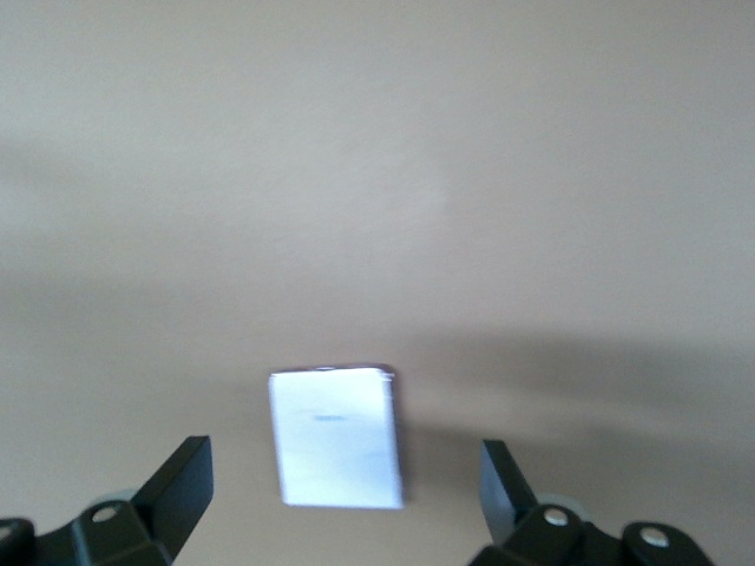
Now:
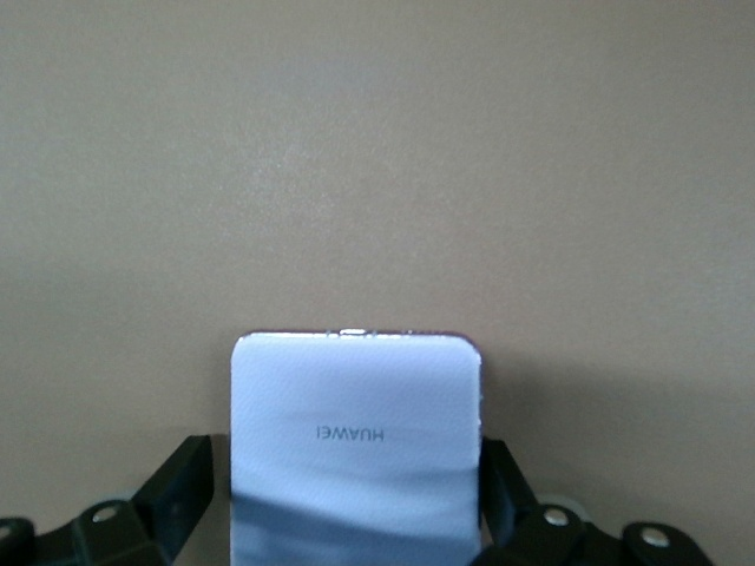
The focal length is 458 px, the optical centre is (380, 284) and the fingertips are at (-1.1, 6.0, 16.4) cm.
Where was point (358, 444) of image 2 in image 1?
[334, 424]
